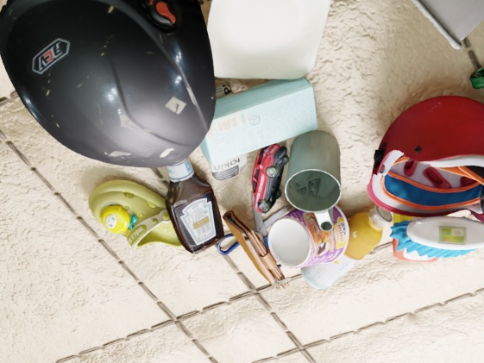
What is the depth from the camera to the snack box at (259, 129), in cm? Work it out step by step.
Edge pixels: (200, 144), (315, 98)
Real size parallel to the image plane ~ 17.7 cm
Size in the image = sqrt((315 - 200)**2 + (144 - 98)**2) = 124 px
Focal length ~ 790 px
Distance = focal length * real size / size in the image = 790 * 17.7 / 124 = 112.8 cm
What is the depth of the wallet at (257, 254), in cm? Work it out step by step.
Edge pixels: (228, 210), (282, 284)
Real size parallel to the image plane ~ 15.0 cm
Size in the image = sqrt((282 - 228)**2 + (284 - 210)**2) = 92 px
Distance = focal length * real size / size in the image = 790 * 15.0 / 92 = 128.8 cm
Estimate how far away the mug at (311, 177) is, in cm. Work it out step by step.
Edge pixels: (315, 130), (315, 214)
Real size parallel to the image plane ~ 13.0 cm
Size in the image = 214 - 130 = 84 px
Distance = focal length * real size / size in the image = 790 * 13.0 / 84 = 122.3 cm
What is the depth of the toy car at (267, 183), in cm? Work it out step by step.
Edge pixels: (275, 143), (259, 213)
Real size parallel to the image plane ~ 11.2 cm
Size in the image = sqrt((275 - 259)**2 + (213 - 143)**2) = 72 px
Distance = focal length * real size / size in the image = 790 * 11.2 / 72 = 122.9 cm
